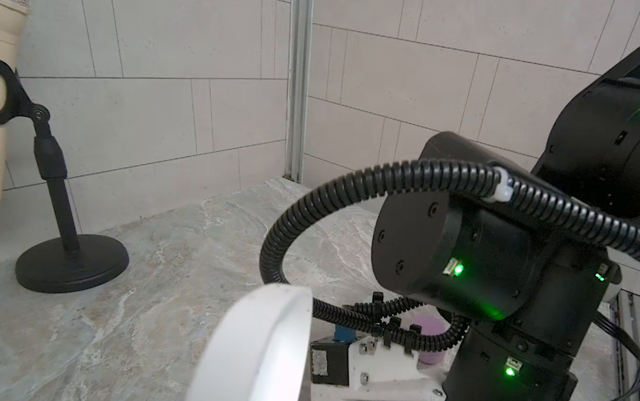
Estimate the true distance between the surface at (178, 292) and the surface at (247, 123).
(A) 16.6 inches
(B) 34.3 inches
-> A
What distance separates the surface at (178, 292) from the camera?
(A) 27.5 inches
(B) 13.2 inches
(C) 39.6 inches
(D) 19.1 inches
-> D
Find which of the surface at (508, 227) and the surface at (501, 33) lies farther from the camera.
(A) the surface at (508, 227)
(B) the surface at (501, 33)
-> B
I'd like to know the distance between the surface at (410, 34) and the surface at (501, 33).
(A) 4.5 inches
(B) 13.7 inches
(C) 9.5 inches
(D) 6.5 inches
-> D
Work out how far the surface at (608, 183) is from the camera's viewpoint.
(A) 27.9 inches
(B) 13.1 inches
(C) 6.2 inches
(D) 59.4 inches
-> C
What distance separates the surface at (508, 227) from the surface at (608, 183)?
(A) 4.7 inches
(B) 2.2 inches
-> B
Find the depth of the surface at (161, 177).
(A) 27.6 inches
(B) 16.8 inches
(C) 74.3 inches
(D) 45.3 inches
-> A
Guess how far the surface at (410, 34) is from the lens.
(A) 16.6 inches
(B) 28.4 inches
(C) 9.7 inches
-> B
